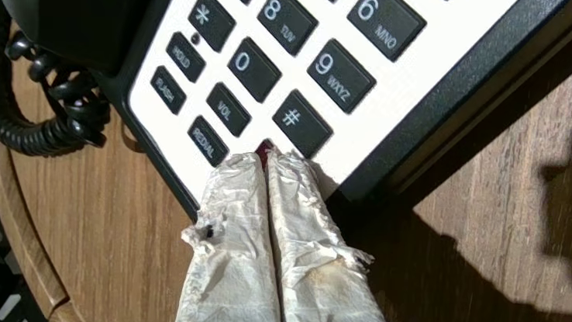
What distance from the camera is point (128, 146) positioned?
8.06 inches

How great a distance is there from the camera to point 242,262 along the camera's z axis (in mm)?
88

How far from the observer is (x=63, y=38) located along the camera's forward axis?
148mm

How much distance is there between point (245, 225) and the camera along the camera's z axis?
0.097 meters

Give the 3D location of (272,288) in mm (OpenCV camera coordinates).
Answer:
(-2, 22, 84)

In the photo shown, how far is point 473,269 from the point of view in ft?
0.457

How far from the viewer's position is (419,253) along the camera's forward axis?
14.7 cm

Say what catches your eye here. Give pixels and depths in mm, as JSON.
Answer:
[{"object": "keys", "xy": [295, 18], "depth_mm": 121}, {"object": "red button", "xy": [264, 147], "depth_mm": 129}]

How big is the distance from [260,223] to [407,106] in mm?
39

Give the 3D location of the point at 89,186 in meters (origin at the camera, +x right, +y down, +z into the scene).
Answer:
(-0.089, 0.011, 0.217)

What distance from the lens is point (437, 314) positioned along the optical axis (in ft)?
0.473

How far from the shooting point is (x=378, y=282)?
153mm

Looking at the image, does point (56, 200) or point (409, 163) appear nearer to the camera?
point (409, 163)

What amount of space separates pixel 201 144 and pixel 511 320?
95 millimetres

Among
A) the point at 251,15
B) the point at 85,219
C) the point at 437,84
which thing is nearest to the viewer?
the point at 437,84

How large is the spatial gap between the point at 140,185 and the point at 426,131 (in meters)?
0.132

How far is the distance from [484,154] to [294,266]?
73 mm

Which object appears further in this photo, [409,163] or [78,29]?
[78,29]
